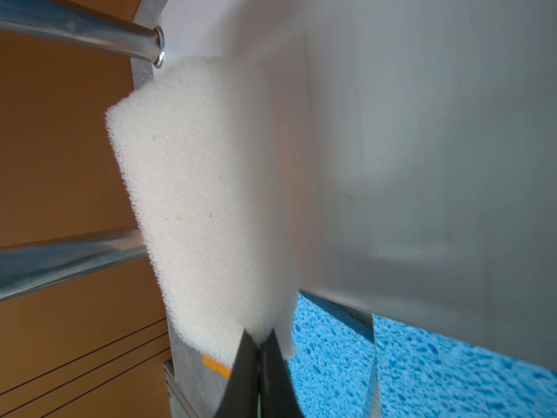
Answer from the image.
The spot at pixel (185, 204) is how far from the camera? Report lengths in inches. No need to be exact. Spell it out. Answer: Three inches
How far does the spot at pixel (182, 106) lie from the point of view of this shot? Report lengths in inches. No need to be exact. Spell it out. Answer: Three inches
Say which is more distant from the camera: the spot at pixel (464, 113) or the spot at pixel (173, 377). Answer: The spot at pixel (173, 377)
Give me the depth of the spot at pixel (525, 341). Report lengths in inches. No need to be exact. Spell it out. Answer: Three inches
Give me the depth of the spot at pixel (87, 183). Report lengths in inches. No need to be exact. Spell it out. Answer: Eighteen inches
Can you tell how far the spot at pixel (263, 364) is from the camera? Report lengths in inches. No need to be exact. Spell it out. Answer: Three inches
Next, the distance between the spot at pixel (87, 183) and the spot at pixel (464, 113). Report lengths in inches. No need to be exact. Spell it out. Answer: Twenty-three inches
